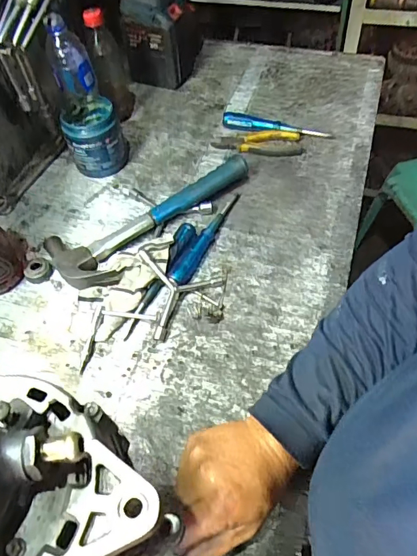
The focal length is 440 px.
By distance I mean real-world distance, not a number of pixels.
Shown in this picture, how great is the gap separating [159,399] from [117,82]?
0.612 metres

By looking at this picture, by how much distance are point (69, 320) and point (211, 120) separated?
459mm

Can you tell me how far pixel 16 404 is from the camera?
0.242 m

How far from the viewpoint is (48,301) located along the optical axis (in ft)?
2.048

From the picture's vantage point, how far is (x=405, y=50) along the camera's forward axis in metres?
1.467

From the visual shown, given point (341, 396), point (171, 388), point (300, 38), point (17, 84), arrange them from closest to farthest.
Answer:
point (341, 396), point (171, 388), point (17, 84), point (300, 38)

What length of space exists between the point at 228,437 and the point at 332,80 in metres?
0.766

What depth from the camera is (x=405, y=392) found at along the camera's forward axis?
0.305 meters

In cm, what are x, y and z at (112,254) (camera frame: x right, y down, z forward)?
(-13.7, -3.3, 63.2)

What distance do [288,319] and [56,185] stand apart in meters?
0.451

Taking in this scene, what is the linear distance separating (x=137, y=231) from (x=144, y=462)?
0.316 m

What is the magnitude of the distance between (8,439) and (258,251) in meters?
0.476

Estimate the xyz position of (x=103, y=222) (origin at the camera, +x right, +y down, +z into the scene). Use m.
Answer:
(-0.165, -0.088, 0.698)

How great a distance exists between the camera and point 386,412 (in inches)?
12.11

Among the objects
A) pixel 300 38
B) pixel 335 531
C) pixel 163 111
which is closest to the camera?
pixel 335 531

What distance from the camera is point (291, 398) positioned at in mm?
390

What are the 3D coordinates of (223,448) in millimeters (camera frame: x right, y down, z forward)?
(12, 142, 368)

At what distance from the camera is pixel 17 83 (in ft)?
2.118

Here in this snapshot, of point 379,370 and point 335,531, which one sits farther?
point 379,370

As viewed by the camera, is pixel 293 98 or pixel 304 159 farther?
pixel 293 98

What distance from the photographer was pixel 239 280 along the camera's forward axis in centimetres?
62.2

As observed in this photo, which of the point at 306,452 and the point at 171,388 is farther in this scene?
the point at 171,388

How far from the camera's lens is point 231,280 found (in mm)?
621
